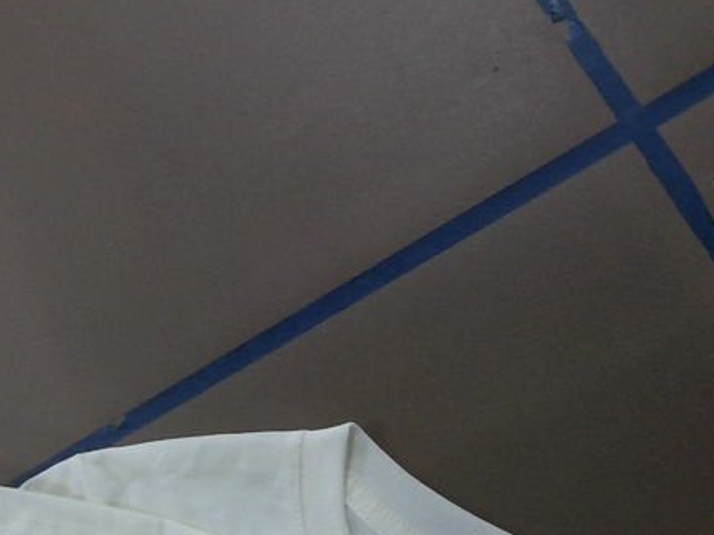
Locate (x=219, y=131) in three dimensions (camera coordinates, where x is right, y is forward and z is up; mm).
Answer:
(-66, 364, 65)

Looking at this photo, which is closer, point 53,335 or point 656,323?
point 656,323

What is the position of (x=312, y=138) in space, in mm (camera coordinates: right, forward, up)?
(-21, 350, 59)

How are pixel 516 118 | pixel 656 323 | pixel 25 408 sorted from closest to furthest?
pixel 656 323
pixel 516 118
pixel 25 408

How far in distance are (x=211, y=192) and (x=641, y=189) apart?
187mm

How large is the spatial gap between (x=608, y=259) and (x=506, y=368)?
0.06 metres

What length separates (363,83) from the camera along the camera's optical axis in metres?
0.35

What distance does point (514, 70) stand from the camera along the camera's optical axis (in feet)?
1.08

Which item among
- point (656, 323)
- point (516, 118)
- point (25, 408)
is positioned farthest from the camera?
point (25, 408)

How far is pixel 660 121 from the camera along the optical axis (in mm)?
312

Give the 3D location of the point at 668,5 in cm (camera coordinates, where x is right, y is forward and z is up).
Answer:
(12.4, 31.8, 10.4)

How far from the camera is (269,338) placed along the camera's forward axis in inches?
13.36

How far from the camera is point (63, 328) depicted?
366 millimetres

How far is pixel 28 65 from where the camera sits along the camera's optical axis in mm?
401

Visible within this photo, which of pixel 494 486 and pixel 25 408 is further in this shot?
pixel 25 408

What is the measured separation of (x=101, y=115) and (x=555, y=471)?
10.68 inches

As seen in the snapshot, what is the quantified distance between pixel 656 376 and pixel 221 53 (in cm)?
24.1

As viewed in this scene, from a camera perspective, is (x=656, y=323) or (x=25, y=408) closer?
(x=656, y=323)

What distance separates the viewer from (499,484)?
305mm

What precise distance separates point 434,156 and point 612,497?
15.4 centimetres

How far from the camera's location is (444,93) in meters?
0.34

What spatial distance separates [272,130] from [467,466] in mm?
173

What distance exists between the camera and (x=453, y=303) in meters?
0.32
